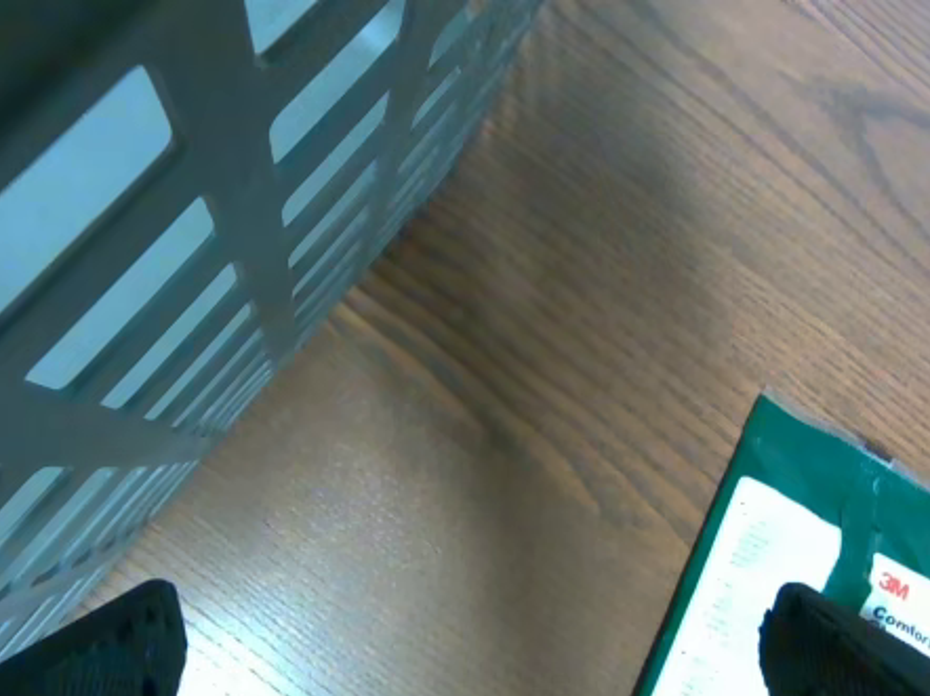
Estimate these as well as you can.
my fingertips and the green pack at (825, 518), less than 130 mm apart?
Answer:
no
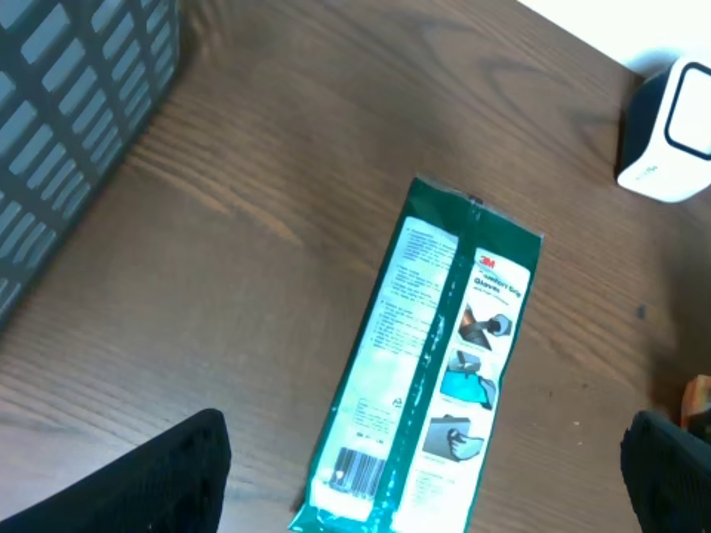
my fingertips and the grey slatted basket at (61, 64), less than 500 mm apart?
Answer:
yes
